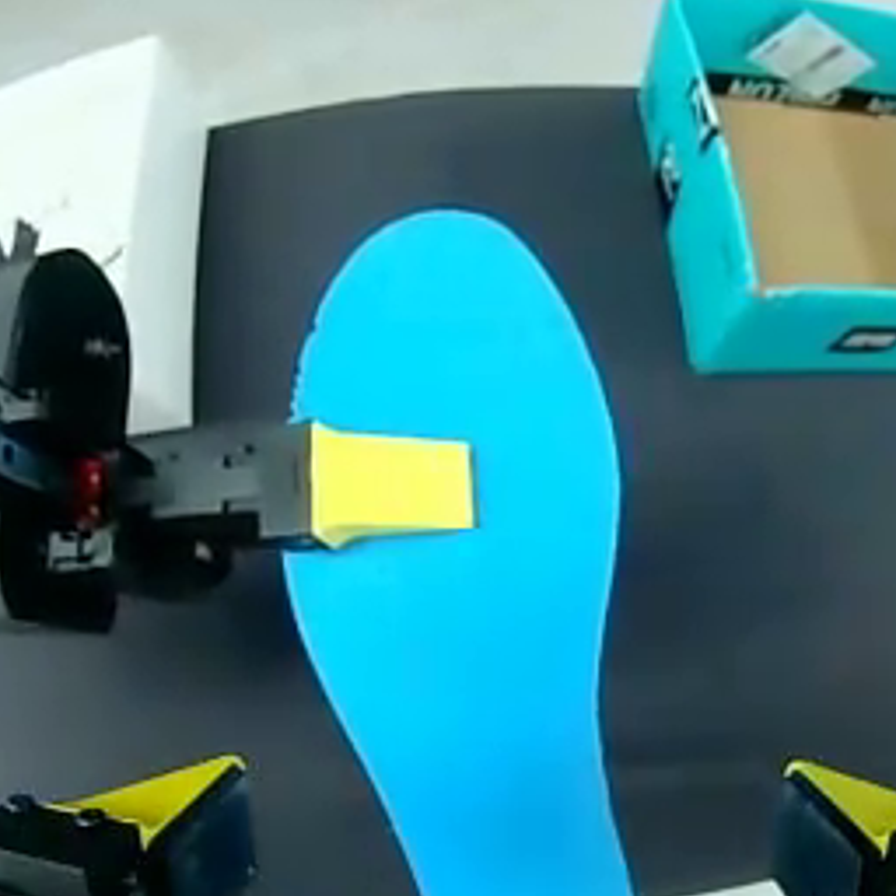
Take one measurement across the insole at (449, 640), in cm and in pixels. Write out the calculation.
Actual span ≈ 7.6 cm
Edge pixels: (301, 646), (602, 634)
Span in pixels = √((602 - 301)² + (646 - 634)²) = 301 px
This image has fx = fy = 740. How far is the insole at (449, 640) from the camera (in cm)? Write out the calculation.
Depth = focal length × actual span / span in pixels = 740 × 7.6 / 301 = 18.7 cm
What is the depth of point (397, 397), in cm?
18.8
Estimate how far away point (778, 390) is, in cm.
57.5
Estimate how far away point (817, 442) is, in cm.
56.9
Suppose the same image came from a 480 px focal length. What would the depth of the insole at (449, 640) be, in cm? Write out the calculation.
Depth = focal length × actual span / span in pixels = 480 × 7.6 / 301 = 12.1 cm
